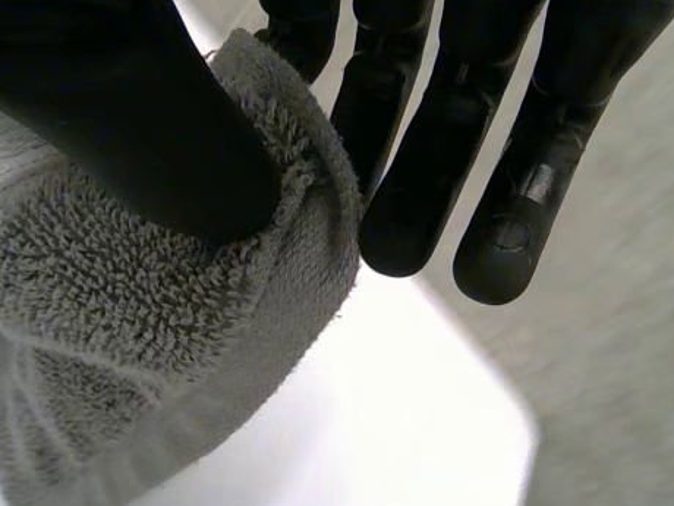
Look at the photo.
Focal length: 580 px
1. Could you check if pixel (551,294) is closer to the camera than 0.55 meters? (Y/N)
N
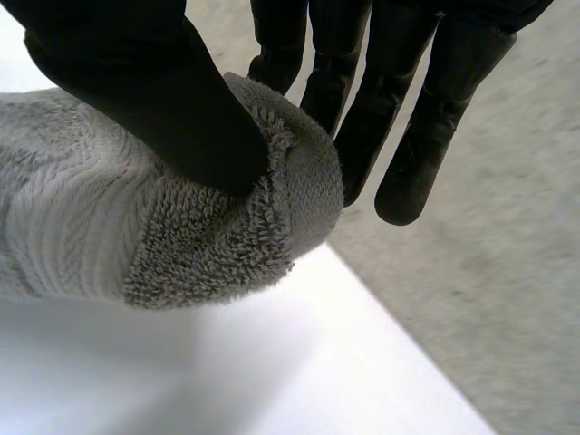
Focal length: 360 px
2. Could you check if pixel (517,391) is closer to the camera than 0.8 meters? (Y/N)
Y
